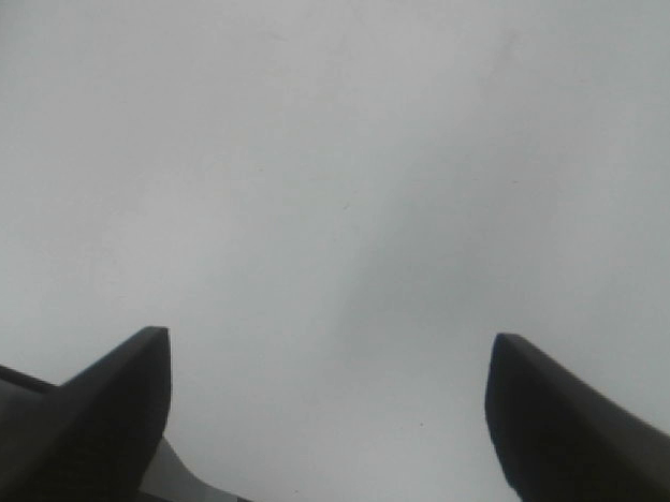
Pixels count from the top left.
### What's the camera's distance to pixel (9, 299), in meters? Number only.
0.331

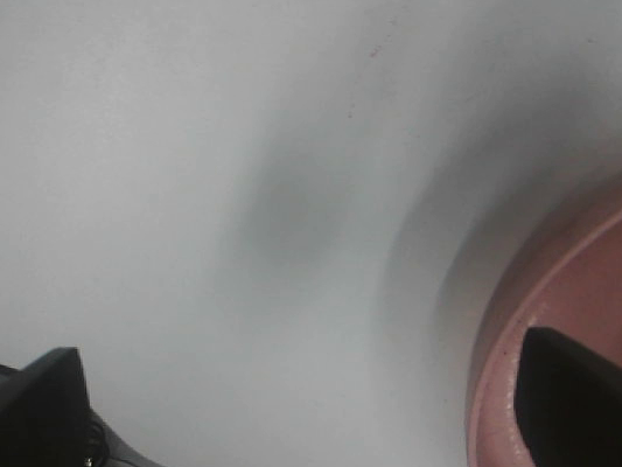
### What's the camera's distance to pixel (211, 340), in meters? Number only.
0.226

